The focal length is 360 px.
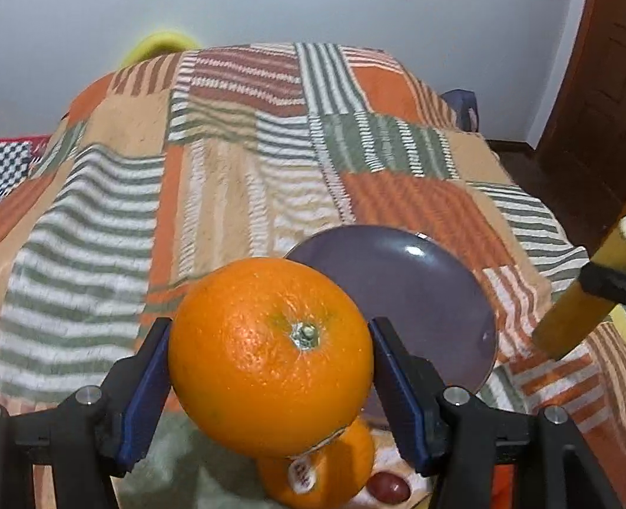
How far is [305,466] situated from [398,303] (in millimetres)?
174

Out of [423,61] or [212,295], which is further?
[423,61]

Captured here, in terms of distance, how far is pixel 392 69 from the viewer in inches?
25.50

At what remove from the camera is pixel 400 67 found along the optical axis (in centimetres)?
66.9

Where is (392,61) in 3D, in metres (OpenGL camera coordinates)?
(0.177, 0.401, -0.675)

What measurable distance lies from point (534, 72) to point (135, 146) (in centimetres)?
212.9

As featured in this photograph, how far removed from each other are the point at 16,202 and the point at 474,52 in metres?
1.82

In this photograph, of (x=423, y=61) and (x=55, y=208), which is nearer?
(x=55, y=208)

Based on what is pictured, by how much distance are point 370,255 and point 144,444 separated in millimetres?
279

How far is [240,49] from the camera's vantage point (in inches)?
21.55

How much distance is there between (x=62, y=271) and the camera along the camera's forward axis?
249mm

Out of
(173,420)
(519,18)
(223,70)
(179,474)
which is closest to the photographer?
(179,474)

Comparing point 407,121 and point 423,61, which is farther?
point 423,61

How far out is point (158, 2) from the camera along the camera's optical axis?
91.4 cm

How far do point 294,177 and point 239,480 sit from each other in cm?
31.8

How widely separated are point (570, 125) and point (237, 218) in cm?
215.6

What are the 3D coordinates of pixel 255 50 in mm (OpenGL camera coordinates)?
(-95, 358, -560)

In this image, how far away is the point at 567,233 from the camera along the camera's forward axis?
4.957 feet

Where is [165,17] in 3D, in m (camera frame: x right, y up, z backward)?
(-0.486, 0.805, -0.962)

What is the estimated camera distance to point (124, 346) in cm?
23.5

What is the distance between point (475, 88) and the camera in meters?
1.58

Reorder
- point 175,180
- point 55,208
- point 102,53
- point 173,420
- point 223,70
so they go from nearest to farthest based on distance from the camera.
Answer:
1. point 173,420
2. point 55,208
3. point 175,180
4. point 223,70
5. point 102,53

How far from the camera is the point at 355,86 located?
573 millimetres
